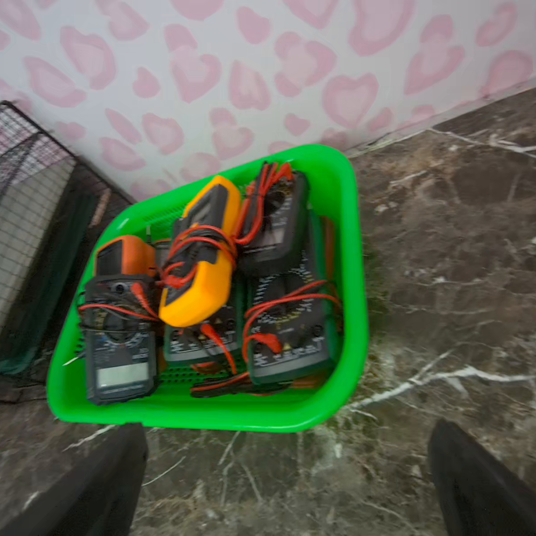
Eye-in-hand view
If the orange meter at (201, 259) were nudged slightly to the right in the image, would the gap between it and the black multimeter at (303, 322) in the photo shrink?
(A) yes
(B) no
A
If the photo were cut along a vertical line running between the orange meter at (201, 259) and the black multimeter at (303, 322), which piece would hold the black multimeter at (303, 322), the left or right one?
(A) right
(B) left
A
